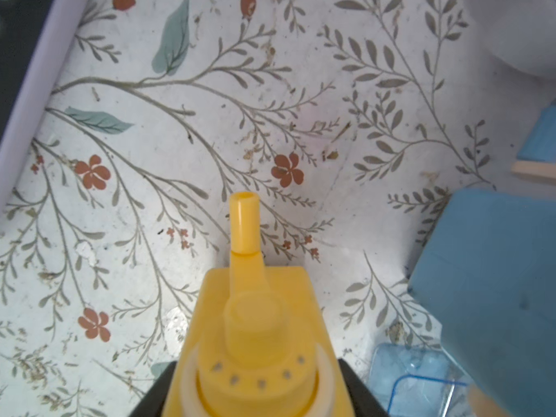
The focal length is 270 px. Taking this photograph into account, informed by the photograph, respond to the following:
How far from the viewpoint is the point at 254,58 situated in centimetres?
11.5

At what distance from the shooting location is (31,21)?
0.089m

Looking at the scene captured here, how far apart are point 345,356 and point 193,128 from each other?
128mm

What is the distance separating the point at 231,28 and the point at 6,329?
0.186 metres

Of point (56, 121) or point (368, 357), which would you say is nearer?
point (56, 121)

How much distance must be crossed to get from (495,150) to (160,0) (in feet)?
0.490

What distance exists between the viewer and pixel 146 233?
0.129m

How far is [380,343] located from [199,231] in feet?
0.334

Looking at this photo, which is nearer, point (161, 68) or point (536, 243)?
point (536, 243)

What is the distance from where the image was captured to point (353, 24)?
0.112 m

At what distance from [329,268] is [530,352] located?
0.239 ft

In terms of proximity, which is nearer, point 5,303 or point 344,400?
point 344,400

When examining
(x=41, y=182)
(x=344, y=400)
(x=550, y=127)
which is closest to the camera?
(x=344, y=400)

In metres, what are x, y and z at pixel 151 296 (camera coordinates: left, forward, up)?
(0.065, 0.135, -0.042)

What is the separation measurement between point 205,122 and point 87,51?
56 mm

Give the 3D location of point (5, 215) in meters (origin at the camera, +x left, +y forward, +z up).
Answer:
(0.135, 0.128, -0.003)

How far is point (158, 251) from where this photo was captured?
0.131 metres

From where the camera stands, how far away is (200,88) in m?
0.117

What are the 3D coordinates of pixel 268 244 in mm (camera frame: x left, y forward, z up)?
(5, 130, -16)

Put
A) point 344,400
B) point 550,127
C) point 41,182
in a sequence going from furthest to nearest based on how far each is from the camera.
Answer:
point 41,182 > point 550,127 > point 344,400

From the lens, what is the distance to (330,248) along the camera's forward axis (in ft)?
0.425

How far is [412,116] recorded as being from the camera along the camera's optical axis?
0.118 meters

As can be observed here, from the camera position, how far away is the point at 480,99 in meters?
0.117
